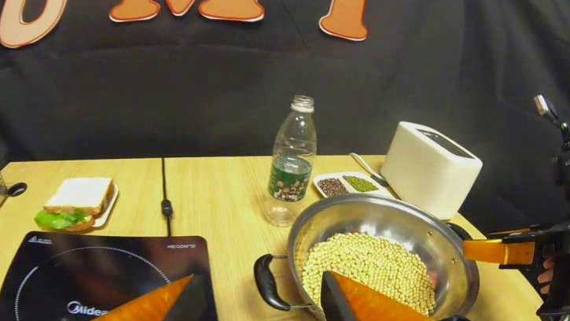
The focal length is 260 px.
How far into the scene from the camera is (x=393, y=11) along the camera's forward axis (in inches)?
20.99

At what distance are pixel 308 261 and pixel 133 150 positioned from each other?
550 mm

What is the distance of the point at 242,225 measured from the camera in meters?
0.401

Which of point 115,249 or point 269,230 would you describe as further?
point 269,230

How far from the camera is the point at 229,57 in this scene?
541 mm

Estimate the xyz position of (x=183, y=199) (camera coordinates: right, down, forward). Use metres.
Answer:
(-0.187, 0.082, 0.435)

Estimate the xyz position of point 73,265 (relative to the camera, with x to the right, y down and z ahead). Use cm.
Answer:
(-24.9, 14.3, 19.5)

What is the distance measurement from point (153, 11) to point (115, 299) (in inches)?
24.11

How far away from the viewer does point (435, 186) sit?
0.428 metres

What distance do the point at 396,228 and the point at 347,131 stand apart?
437 millimetres

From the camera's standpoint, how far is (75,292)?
16.3 centimetres

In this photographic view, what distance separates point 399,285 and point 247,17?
65.2 cm

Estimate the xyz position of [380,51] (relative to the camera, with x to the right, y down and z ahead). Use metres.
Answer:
(0.274, -0.342, 0.605)

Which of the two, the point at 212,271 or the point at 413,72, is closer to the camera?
the point at 212,271

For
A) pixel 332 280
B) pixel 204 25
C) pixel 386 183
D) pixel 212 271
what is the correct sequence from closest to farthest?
pixel 332 280 → pixel 212 271 → pixel 204 25 → pixel 386 183

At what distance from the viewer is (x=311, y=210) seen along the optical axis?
34.1cm

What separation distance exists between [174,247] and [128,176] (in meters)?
0.292

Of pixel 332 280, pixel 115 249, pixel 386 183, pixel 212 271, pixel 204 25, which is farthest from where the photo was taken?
pixel 386 183

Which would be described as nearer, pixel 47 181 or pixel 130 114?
pixel 47 181

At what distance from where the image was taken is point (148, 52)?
0.471 metres

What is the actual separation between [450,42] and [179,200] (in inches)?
36.95

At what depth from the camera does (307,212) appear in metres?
0.338

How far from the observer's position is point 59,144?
49.2cm
